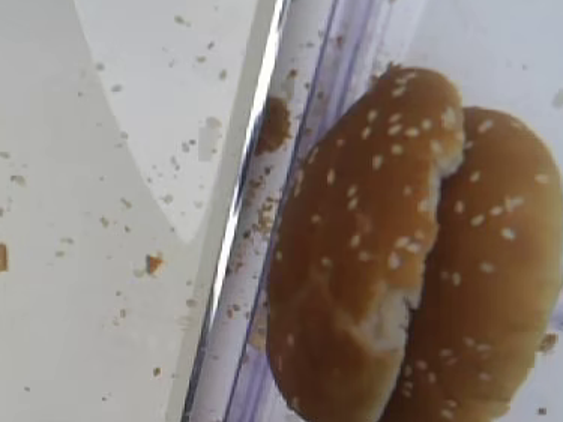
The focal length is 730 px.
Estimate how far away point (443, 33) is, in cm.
21.0
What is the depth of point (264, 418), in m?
0.260
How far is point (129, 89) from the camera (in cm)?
22.7
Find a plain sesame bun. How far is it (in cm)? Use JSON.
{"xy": [358, 226], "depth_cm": 14.5}
